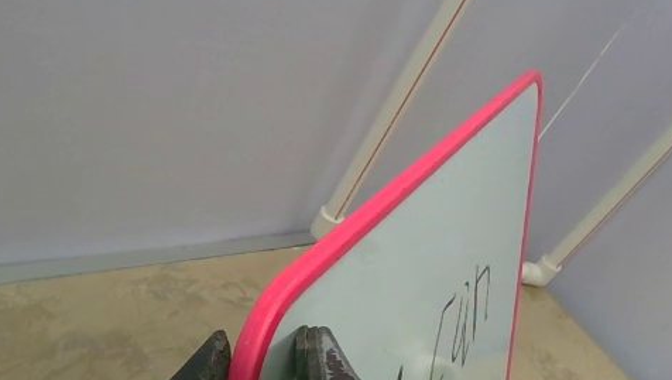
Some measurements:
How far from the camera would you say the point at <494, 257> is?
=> 12.7 inches
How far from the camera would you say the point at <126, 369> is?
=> 20.4 inches
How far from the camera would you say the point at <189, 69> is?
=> 21.9 inches
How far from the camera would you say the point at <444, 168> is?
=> 8.4 inches
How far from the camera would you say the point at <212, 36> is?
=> 21.6 inches
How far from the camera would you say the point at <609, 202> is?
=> 34.3 inches
